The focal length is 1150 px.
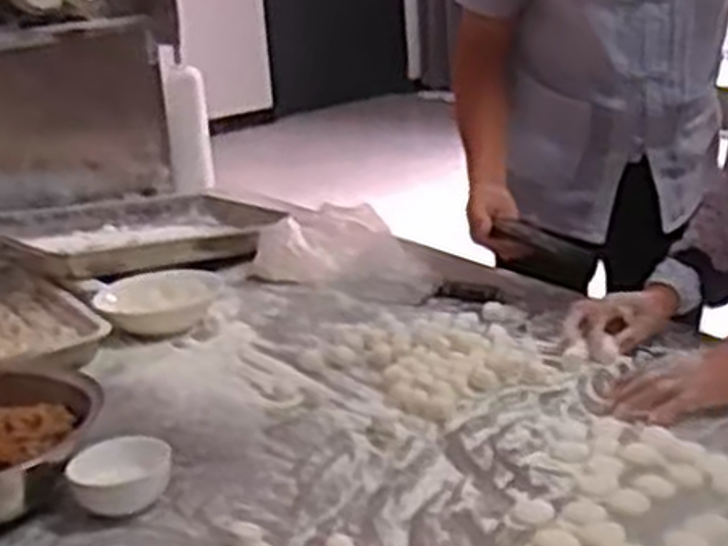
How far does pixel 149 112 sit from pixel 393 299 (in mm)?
643

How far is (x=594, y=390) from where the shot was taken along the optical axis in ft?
4.13

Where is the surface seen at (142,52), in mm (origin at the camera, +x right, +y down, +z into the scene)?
(-359, -362, 1916)

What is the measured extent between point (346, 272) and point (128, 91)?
55.5 centimetres

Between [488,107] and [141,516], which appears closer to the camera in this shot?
[141,516]

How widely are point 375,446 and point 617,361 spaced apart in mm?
313

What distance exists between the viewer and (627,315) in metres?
1.36

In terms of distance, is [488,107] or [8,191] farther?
[8,191]

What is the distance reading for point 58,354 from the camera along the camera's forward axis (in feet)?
4.73

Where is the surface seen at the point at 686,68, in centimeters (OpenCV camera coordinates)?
(44.7, -28.2, 155.6)

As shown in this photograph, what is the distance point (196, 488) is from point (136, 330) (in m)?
0.40

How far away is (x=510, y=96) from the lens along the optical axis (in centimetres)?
165.8

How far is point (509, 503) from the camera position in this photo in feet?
3.54

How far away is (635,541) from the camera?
99.5 cm

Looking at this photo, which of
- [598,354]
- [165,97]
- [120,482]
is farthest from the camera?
[165,97]

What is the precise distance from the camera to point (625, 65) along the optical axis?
1.56 metres

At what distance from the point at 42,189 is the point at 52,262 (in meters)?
0.29

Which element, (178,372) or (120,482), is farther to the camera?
(178,372)

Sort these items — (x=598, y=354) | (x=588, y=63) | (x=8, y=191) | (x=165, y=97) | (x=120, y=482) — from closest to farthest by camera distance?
(x=120, y=482) → (x=598, y=354) → (x=588, y=63) → (x=8, y=191) → (x=165, y=97)

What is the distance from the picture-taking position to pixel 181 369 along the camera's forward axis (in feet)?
4.70

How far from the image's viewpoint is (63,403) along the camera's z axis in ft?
3.99

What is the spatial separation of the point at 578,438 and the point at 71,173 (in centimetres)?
106.4

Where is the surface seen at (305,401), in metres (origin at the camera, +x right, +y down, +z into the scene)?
(-0.063, 0.144, 1.310)
